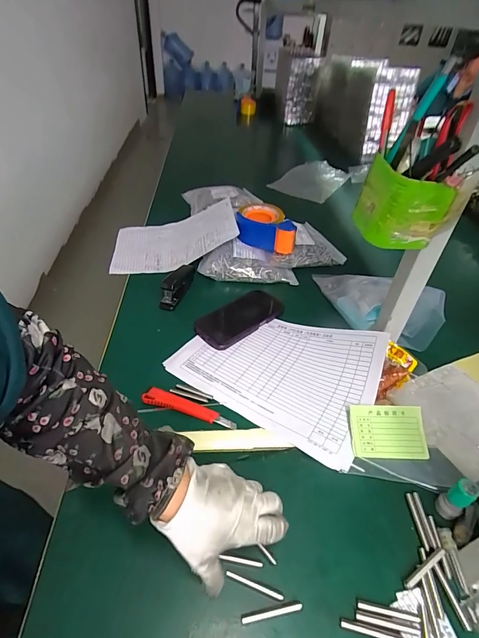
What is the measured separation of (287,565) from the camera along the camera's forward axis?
36.9 cm

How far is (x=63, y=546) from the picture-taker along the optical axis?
373 mm

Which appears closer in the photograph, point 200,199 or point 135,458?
point 135,458

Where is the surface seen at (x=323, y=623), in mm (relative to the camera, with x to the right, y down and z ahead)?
(78, 286, 333)

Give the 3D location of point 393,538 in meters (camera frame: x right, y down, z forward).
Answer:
(0.170, 0.242, 0.392)

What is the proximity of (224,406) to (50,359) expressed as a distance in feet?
0.883

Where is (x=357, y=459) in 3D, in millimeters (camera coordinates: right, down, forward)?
(150, 179, 452)

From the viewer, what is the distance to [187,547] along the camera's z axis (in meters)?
0.319

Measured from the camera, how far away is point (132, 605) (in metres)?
0.344

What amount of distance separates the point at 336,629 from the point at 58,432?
31.3 cm

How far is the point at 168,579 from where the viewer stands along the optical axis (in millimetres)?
362

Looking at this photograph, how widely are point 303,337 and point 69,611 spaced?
1.514 feet

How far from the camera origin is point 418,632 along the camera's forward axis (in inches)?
13.12

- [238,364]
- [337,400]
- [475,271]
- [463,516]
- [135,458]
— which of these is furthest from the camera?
[475,271]

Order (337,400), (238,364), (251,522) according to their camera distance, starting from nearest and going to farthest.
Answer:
(251,522)
(337,400)
(238,364)

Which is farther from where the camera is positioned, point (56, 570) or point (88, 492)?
point (88, 492)

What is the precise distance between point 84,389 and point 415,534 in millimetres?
383

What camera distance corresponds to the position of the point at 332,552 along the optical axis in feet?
1.252

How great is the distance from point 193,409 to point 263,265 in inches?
14.53

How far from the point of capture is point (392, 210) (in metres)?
0.377

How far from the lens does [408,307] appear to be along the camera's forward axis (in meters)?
0.532

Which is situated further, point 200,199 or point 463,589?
point 200,199

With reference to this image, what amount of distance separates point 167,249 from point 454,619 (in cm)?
78.4
